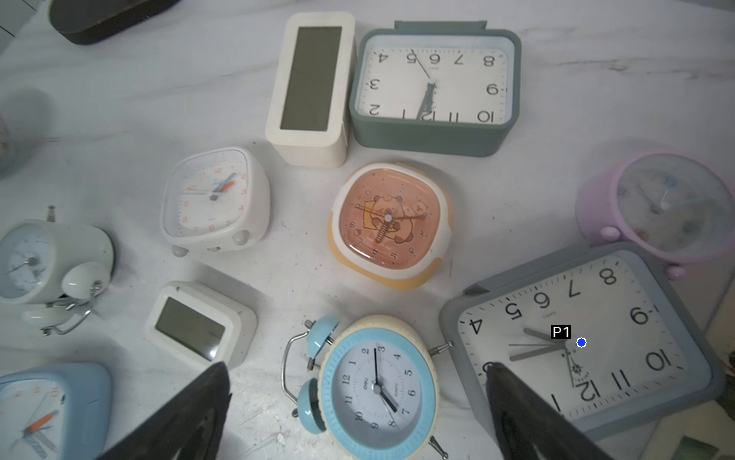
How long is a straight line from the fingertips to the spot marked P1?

About 17.7 cm.

